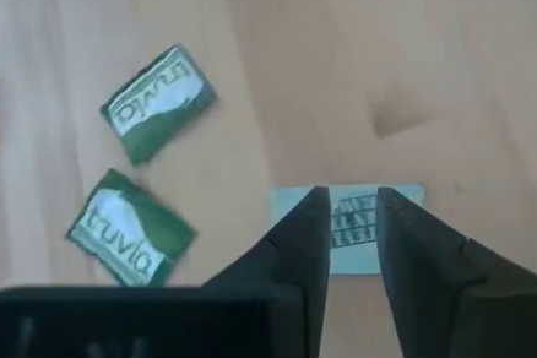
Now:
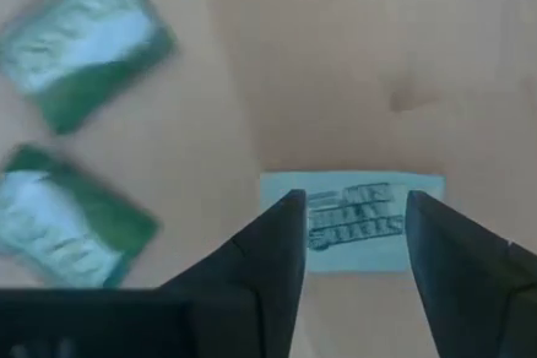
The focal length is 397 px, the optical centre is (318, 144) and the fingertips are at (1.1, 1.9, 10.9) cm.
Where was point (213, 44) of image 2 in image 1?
[243, 94]
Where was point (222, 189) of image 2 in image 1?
[244, 202]
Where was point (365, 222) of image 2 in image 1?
[355, 229]
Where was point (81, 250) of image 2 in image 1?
[139, 251]
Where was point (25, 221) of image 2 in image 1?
[104, 227]
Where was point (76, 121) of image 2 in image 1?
[147, 154]
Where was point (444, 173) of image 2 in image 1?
[424, 183]
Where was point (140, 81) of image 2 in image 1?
[192, 123]
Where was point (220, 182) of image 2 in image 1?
[242, 196]
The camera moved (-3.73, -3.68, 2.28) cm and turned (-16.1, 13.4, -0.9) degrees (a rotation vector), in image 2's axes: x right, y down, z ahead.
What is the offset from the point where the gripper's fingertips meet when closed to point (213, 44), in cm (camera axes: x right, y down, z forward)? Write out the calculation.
Match in image 1: (243, 94)
Lens distortion: small
With the camera's turn undone = (243, 94) rotated by (16.1, -13.4, 0.9) degrees = (130, -39)
Disparity in x = 130 − 213 = -83 px
Pixels from centre = 130 − 318 = -188 px
Depth = (focal length × move right − pixels from centre × move ahead) ÷ disparity = (397 × (-3.73) − (-188) × 2.28) ÷ (-83) = (-1480.81 − (-428.64)) ÷ (-83) = -1052.17 ÷ (-83) = 12.7 cm
Right of the camera = (x − centre x) × depth ÷ focal length = (213 − 318) × 12.7 ÷ 397 = -3.4 cm
Down from the camera = (y − centre y) × depth ÷ focal length = (44 − 144) × 12.7 ÷ 397 = -3.2 cm
Offset = (right, down, depth) − fingertips = (-3.4, -3.2, 12.7) − (1.1, 1.9, 10.9) = (-4.5, -5.1, 1.8) cm
Would the fingertips close on that exact spot? no
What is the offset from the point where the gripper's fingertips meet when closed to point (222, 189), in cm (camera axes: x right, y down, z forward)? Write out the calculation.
Match in image 1: (244, 202)
Lens distortion: small
With the camera's turn undone = (244, 202) rotated by (16.1, -13.4, 0.9) degrees = (141, 87)
Disparity in y = 87 − 189 = -102 px
Pixels from centre = 87 − 144 = -57 px
Depth = (focal length × move down − pixels from centre × move ahead) ÷ disparity = (397 × (-3.68) − (-57) × 2.28) ÷ (-102) = (-1460.96 − (-129.96)) ÷ (-102) = -1331 ÷ (-102) = 13.0 cm
Right of the camera = (x − centre x) × depth ÷ focal length = (222 − 318) × 13.0 ÷ 397 = -3.1 cm
Down from the camera = (y − centre y) × depth ÷ focal length = (189 − 144) × 13.0 ÷ 397 = 1.5 cm
Offset = (right, down, depth) − fingertips = (-3.1, 1.5, 13.0) − (1.1, 1.9, 10.9) = (-4.2, -0.4, 2.1) cm
Would the fingertips close on that exact spot? no
